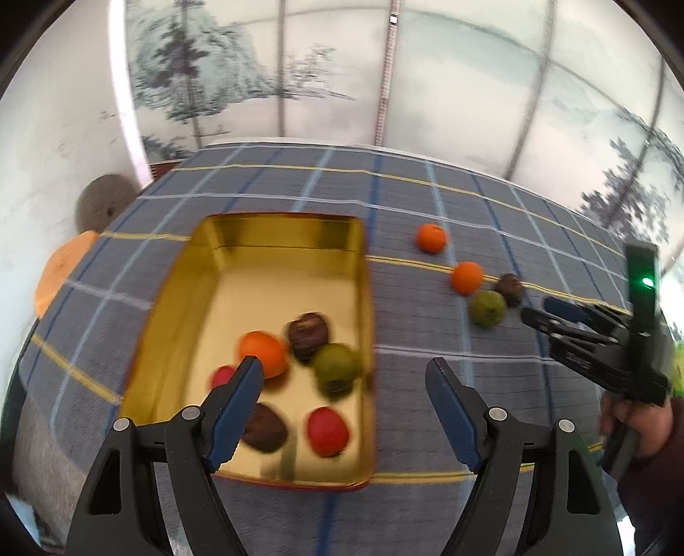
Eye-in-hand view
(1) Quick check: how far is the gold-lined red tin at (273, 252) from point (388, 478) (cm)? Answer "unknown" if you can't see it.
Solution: ~24.7 cm
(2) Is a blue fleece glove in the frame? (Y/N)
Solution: N
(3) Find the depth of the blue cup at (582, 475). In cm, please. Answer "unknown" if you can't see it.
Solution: unknown
